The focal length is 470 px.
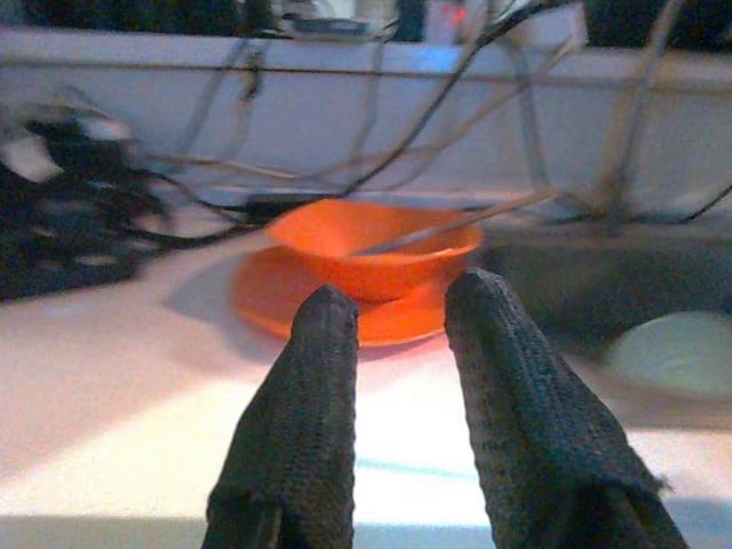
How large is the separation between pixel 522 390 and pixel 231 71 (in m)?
0.65

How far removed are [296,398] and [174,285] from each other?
1.362 feet

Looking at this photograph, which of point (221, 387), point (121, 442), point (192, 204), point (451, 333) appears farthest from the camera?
point (192, 204)

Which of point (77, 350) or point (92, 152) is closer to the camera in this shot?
point (77, 350)

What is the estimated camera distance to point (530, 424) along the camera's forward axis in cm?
6.2

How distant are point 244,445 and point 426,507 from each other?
17.7cm

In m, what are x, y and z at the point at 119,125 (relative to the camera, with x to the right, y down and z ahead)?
(-0.329, -0.201, 0.601)

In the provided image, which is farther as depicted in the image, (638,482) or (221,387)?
(221,387)

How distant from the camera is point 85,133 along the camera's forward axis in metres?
0.58

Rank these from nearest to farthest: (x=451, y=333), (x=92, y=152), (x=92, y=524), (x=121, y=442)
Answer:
(x=451, y=333), (x=92, y=524), (x=121, y=442), (x=92, y=152)

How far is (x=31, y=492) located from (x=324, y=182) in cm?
51.5

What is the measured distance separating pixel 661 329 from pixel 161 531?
0.59 meters

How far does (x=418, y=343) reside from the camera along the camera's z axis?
1.127ft

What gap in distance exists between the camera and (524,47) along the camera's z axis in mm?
584

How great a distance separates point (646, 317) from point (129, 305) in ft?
2.16

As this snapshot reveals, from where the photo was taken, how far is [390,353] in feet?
1.08

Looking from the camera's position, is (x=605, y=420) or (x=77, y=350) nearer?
(x=605, y=420)

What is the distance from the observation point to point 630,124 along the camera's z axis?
23.65 inches

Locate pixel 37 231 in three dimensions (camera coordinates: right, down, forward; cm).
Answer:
(-29.6, -4.2, 40.8)

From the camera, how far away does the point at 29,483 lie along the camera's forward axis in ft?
0.73

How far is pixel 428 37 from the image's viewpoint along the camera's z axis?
2.103 ft

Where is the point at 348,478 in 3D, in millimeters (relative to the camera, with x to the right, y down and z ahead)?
(-3, 28, 64)

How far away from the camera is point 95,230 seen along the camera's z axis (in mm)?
431
